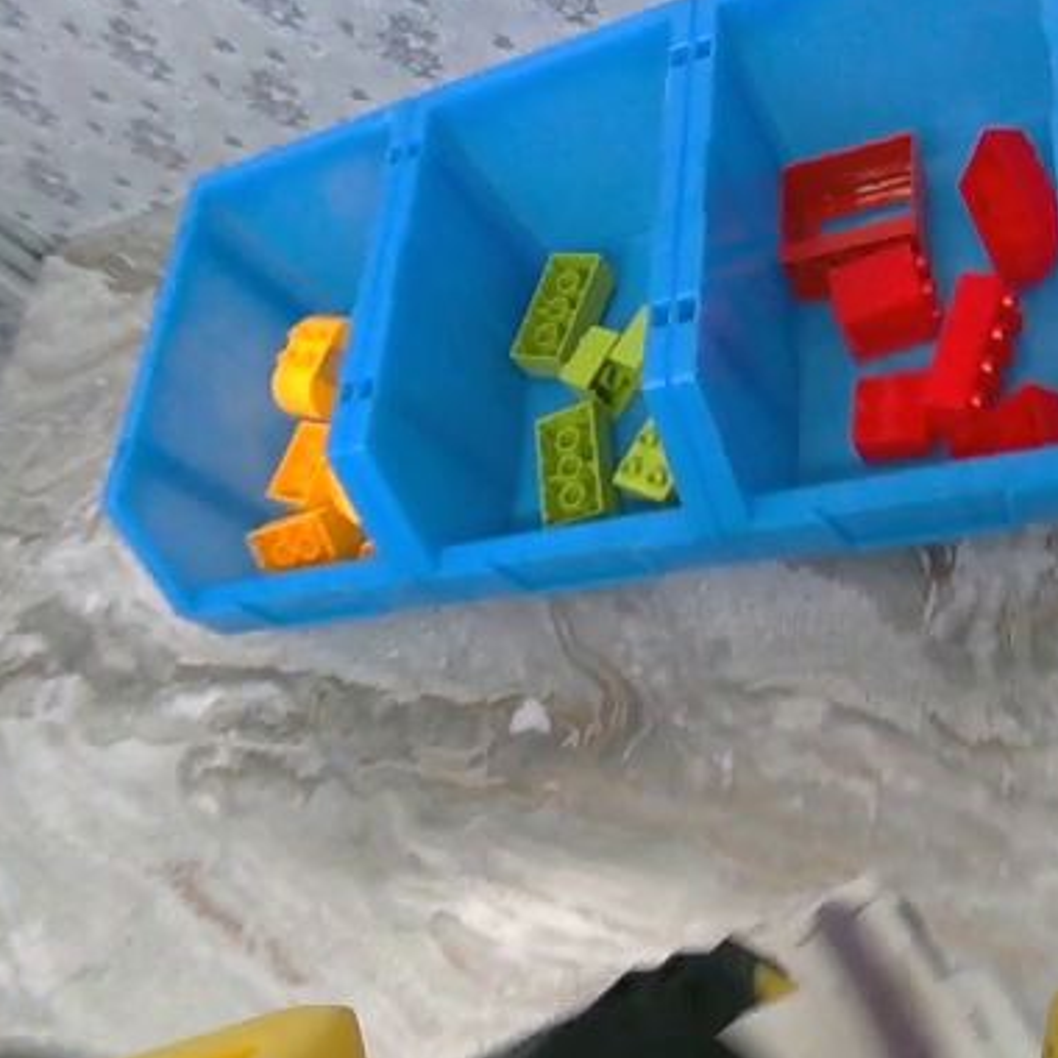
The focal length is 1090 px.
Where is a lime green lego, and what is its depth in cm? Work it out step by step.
Pixel: (572, 293)
Opposite edges: (532, 375), (591, 255)
Span in the image = sqrt((591 - 532)^2 + (375 - 255)^2) = 134 px
Actual span: about 7.2 cm
Distance = focal length * actual span / span in the image = 1090 * 7.2 / 134 = 58.6 cm
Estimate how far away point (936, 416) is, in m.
0.443
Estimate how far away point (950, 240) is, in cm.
50.1
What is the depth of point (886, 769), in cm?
43.1
